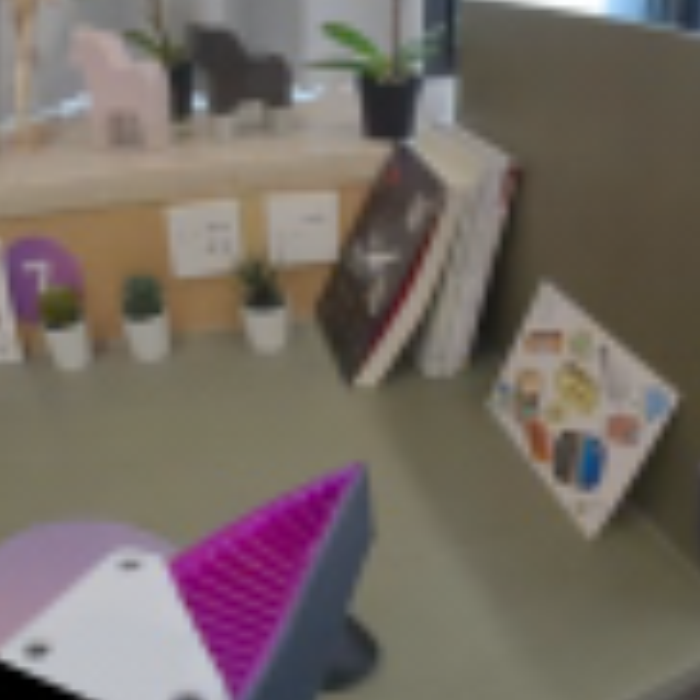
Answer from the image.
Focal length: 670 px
[INFO] the spot at pixel (426, 319) camera depth: 74 cm
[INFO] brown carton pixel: not in view
[INFO] distance the spot at pixel (196, 242) to the colourful card @ (580, 403): 48 cm
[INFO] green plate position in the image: not in frame
